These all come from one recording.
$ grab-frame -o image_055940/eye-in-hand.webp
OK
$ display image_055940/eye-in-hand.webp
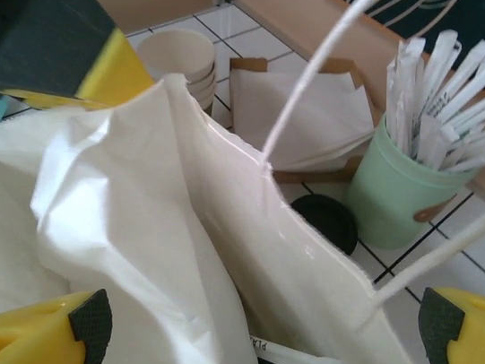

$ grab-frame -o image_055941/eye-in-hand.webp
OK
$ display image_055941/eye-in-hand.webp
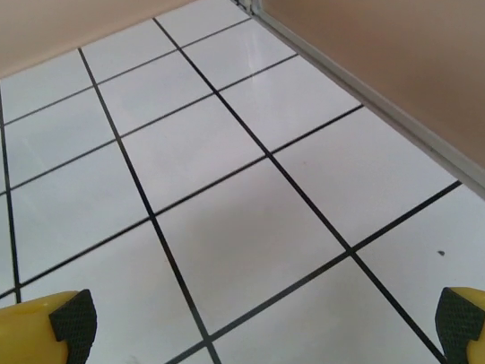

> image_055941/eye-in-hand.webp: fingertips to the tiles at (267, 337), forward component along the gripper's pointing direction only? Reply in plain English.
The tiles at (267, 337) are 6.8 cm ahead.
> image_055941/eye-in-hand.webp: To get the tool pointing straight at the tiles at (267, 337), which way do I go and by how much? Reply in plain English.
Shift 0.3 cm right and 9.3 cm down.
